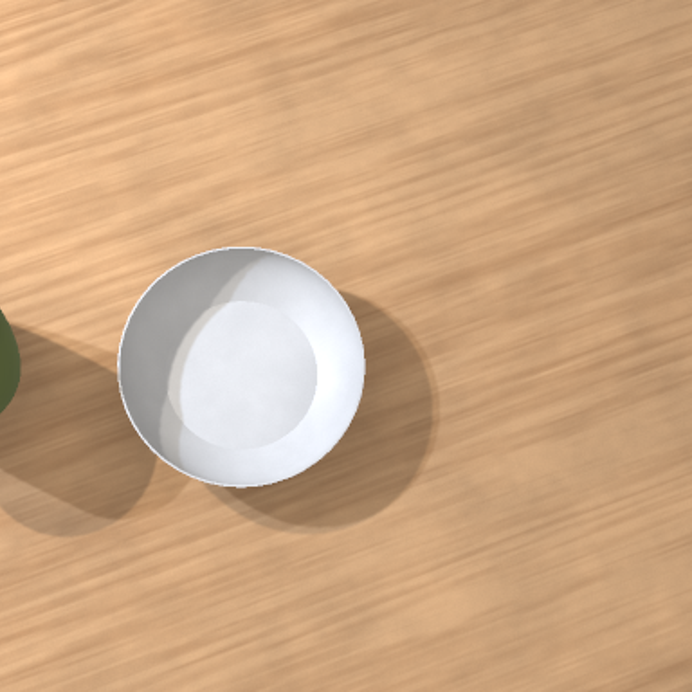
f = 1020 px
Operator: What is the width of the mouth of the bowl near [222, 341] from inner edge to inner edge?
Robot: ~13.5 cm
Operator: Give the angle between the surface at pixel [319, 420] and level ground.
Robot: ~35°
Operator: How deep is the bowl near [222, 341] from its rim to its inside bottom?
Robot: ~2.7 cm
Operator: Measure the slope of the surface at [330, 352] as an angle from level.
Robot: ~35°
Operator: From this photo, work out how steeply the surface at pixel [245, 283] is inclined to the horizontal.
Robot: ~35°
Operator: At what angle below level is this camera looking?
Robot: ~75°
